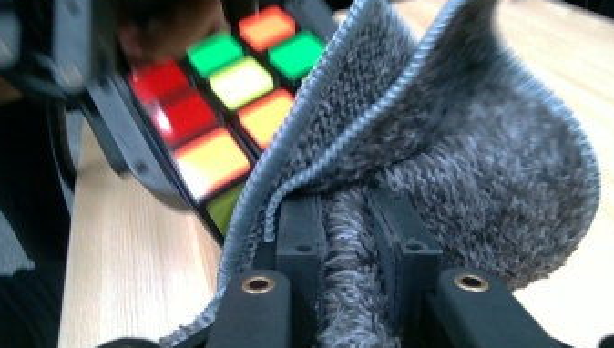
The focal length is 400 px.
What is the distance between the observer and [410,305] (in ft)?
0.25

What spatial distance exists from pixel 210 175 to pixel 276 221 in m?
0.02

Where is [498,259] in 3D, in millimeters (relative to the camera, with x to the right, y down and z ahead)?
(51, 23, 104)

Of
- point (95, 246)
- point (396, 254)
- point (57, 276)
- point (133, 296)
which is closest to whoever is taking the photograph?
point (396, 254)

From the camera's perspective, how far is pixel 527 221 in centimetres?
10.0

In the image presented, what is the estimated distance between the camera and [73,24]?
119 millimetres

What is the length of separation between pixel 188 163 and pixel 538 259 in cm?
9.7

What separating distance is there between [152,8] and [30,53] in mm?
65

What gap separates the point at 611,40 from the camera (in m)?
0.43

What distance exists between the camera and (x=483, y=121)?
99mm

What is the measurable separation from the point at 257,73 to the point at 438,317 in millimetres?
83

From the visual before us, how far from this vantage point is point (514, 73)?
0.315ft

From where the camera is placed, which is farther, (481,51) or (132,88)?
(132,88)

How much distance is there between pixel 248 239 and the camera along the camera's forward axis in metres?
0.09

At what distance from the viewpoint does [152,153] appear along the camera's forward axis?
0.11 meters

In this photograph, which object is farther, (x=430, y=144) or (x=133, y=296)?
(x=133, y=296)

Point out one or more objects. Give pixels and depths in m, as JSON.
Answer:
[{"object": "cube", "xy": [225, 90], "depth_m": 0.115}, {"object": "grey fuzzy cloth", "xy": [461, 144], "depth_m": 0.101}]

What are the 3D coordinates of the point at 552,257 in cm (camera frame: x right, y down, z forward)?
(6.6, 2.2, 10.4)
